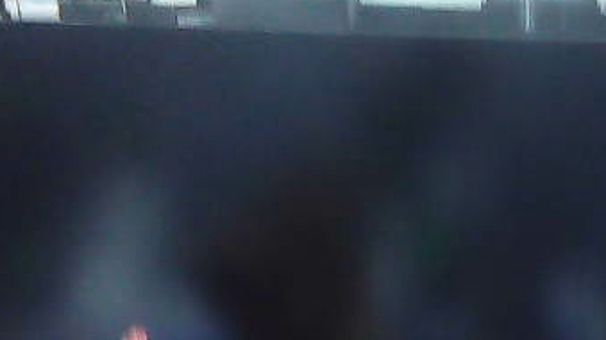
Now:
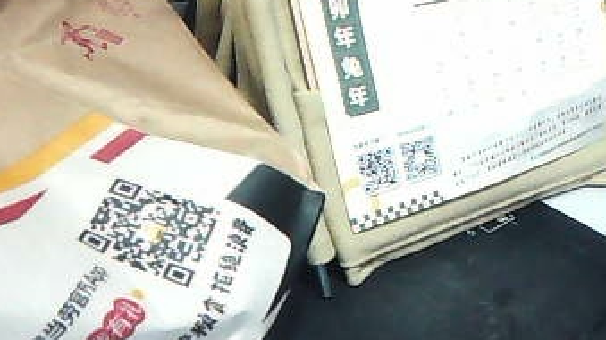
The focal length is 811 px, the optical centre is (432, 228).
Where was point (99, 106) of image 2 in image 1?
out of view
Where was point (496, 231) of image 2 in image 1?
out of view
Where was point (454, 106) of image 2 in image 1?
out of view
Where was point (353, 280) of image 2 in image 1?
out of view
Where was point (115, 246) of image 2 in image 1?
out of view
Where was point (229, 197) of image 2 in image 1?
out of view
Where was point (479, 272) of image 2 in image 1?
out of view
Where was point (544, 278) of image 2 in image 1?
out of view
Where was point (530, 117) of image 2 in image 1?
out of view
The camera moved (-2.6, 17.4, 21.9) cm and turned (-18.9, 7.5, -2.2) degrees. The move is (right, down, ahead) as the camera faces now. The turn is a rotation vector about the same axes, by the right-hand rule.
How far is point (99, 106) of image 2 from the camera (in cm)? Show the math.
In image 1: out of view, so can't triangulate
Depth: about 26.4 cm
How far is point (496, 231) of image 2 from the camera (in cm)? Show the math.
In image 1: out of view, so can't triangulate
Depth: about 38.5 cm
